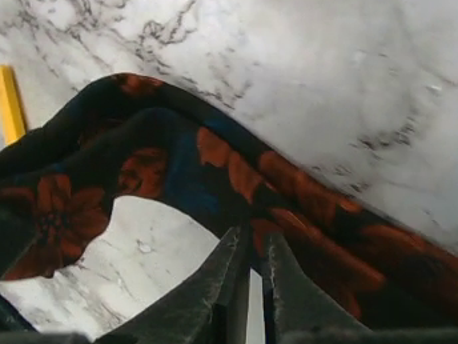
[INFO] the yellow marker @ (x=7, y=92) left/right of gripper: left
[INFO] fingertip approach offset of the yellow marker @ (x=7, y=92) (inches): 4
